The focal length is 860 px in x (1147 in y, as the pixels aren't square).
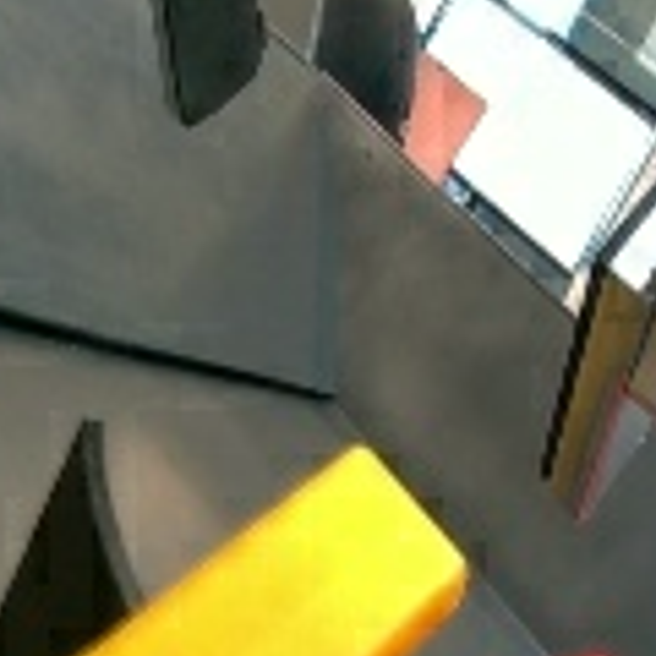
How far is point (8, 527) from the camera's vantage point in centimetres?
29.4

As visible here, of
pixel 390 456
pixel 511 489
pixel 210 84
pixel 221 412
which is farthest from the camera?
pixel 390 456

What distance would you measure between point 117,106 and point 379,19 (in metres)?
1.332

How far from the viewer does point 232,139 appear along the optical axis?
1.904 ft

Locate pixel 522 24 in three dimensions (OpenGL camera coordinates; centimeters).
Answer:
(55.9, 65.2, -249.2)

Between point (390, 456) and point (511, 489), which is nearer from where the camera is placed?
point (511, 489)

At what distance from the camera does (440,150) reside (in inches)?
76.81

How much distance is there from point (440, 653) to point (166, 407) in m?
0.175

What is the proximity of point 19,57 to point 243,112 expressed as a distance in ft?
0.637

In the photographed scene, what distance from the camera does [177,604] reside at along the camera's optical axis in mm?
180

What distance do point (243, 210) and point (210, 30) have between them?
1.379 feet

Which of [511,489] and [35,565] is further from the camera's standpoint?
[511,489]

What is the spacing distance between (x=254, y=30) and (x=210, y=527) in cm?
24.8

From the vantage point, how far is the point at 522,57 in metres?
2.471

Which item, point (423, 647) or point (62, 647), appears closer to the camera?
point (62, 647)

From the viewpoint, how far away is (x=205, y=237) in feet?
1.762

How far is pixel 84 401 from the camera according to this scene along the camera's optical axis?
1.306 feet

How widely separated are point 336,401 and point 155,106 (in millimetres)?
228

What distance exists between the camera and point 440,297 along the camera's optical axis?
641mm

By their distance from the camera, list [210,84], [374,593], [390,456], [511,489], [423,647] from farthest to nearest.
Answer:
[390,456] → [511,489] → [423,647] → [374,593] → [210,84]

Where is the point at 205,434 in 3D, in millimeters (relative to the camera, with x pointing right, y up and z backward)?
(-66, -43, -458)

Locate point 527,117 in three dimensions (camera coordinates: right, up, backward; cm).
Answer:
(56.2, 44.2, -243.0)

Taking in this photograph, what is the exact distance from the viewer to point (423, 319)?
642mm
